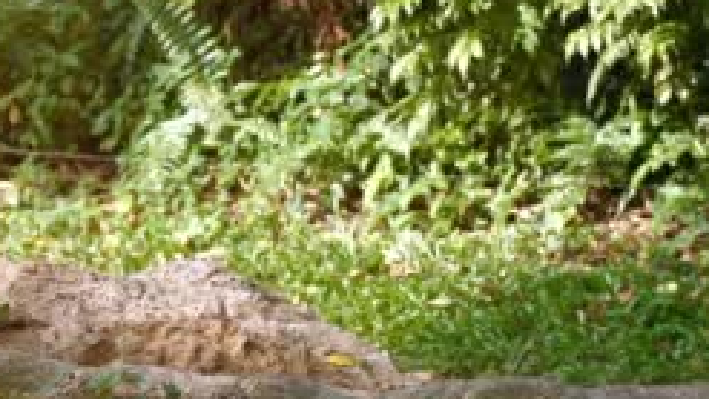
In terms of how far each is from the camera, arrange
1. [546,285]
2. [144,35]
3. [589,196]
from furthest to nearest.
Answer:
[144,35] > [589,196] > [546,285]

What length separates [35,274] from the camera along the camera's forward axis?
5.81 metres

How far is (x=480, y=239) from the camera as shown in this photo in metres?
7.48

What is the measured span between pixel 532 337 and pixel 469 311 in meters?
0.33

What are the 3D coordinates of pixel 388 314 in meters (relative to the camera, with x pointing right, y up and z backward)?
(0.11, -0.36, -6.48)

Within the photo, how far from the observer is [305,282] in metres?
6.95

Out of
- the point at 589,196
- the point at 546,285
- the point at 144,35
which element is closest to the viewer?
the point at 546,285

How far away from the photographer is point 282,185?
27.0 feet

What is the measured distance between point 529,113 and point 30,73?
8.29 feet

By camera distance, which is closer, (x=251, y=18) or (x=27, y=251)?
(x=27, y=251)

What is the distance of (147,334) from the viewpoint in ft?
18.2

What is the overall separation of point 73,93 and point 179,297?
3.81 metres

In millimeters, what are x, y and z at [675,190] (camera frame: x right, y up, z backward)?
(1144, 32, -7481)

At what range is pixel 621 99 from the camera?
320 inches

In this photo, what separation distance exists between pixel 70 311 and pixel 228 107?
10.9 ft

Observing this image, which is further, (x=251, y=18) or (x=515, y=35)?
(x=251, y=18)

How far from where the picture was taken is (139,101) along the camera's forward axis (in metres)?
9.19

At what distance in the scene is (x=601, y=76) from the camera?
7.90m

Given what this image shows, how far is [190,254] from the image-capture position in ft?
24.9

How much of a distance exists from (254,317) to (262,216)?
236cm

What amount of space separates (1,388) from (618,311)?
8.42 ft

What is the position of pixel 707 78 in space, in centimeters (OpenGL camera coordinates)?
(136, 47, -809)
